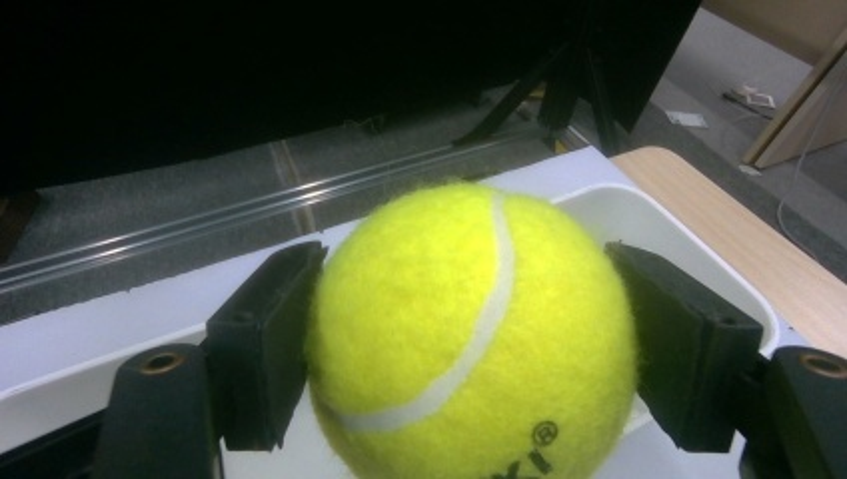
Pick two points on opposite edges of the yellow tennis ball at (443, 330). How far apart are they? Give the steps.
Real span ≈ 6.0 cm
Opposite edges: (310, 330), (634, 330)
Apparent span = 634 - 310 = 324 px
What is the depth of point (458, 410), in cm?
6.8
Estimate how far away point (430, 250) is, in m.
0.07
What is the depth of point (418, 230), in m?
0.08
